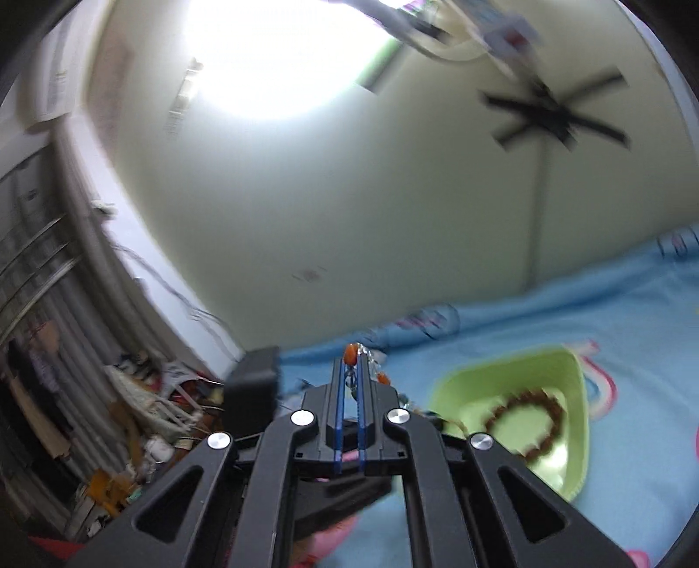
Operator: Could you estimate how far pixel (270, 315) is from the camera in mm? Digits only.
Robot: 696
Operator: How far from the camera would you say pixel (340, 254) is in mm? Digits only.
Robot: 470
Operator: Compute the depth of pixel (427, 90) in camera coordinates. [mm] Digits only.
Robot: 249
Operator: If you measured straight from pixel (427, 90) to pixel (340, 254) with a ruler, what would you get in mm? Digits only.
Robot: 306
